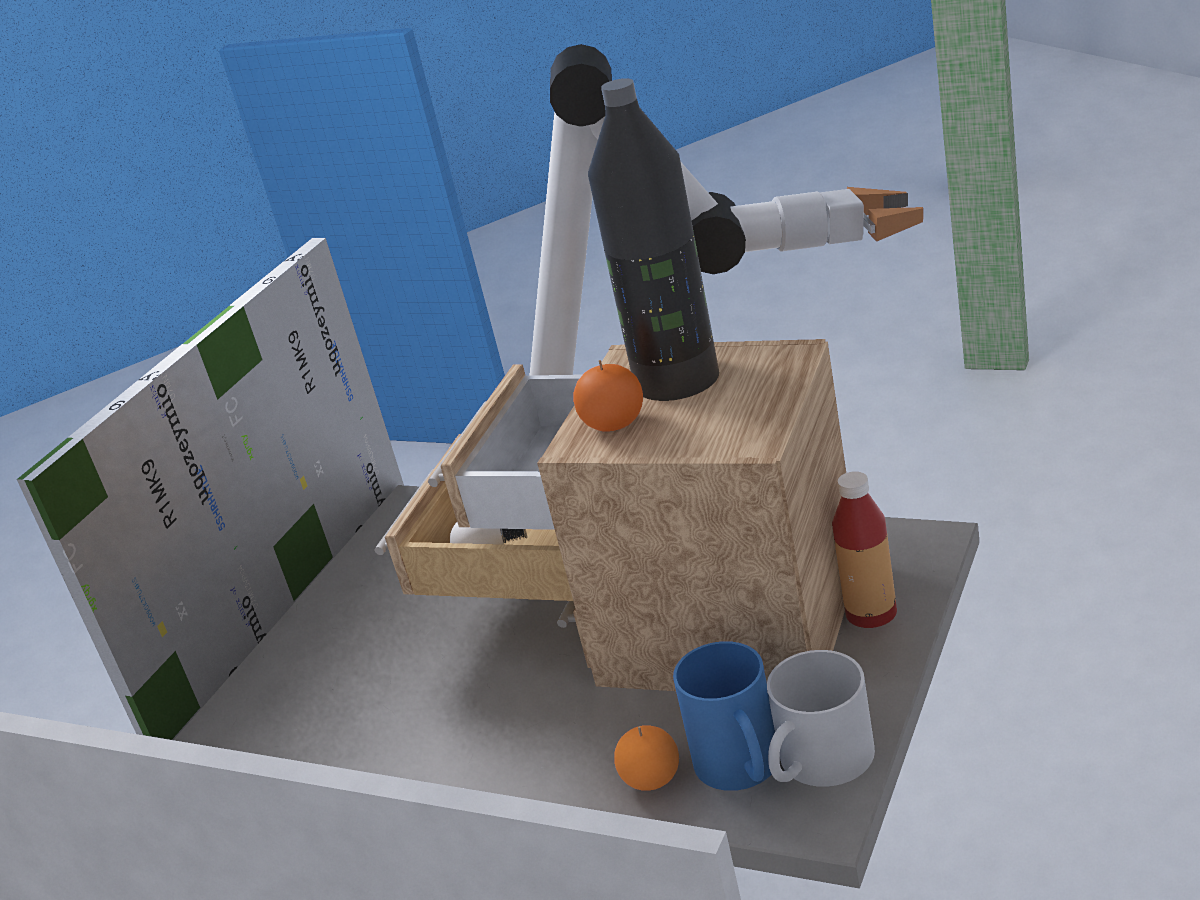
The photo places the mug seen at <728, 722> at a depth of 4.5 feet.
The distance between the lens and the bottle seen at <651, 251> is 4.7 feet.
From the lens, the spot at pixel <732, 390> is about 4.9 feet away.
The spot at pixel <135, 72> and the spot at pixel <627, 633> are 10.1 feet apart.
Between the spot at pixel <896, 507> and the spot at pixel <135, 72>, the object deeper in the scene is the spot at pixel <135, 72>.
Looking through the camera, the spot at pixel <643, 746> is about 4.7 feet away.
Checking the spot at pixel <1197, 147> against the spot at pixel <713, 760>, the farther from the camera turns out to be the spot at pixel <1197, 147>.
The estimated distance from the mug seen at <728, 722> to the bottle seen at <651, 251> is 1.4 feet.
